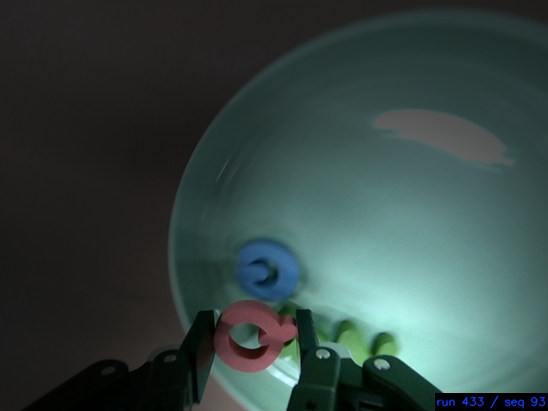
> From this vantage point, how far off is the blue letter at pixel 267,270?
16.2 centimeters or so.
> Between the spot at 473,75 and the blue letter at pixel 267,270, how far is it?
I'd say 12.5 centimeters.
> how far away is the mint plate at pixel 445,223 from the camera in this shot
About 15.8 centimeters from the camera.
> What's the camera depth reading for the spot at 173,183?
Roughly 16.3 centimeters.
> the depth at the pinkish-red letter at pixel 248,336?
Maybe 16.0 centimeters.
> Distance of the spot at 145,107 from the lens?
15.6 centimeters from the camera.
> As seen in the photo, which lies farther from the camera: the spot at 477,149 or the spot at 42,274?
The spot at 42,274 sits farther back.
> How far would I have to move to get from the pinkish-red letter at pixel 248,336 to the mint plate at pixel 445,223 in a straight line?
Roughly 11.0 centimeters in a straight line.
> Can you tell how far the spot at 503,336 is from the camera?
Roughly 16.5 centimeters.
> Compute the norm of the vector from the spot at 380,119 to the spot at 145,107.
The distance is about 10.9 centimeters.
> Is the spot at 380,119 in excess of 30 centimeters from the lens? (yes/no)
No.
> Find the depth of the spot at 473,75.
Roughly 13.8 centimeters.
